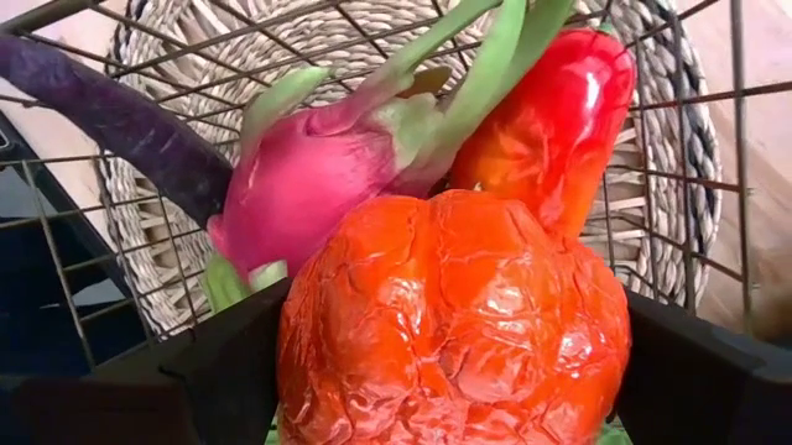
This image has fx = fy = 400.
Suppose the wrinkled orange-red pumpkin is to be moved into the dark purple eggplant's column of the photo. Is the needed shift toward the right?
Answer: no
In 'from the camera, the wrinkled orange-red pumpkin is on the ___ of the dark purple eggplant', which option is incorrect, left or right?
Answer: left
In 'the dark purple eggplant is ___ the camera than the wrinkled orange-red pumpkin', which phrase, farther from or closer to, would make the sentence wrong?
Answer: closer to
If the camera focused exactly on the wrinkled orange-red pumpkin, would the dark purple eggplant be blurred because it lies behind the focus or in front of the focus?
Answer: behind the focus
